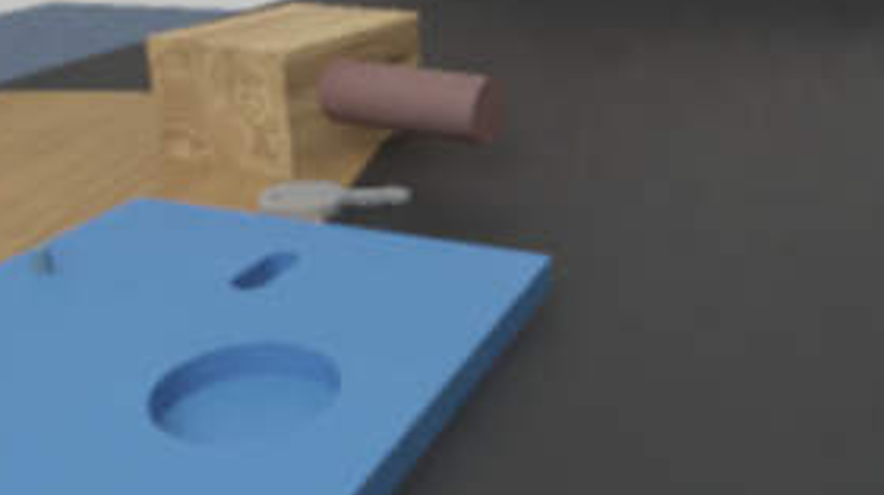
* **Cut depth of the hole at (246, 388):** 0.8 cm
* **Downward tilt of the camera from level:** 23 deg
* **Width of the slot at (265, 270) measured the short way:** 1.0 cm
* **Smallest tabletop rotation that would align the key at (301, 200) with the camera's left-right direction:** 2 deg
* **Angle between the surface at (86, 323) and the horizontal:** 0 deg
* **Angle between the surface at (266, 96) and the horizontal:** 90 deg
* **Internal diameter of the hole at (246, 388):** 3.8 cm
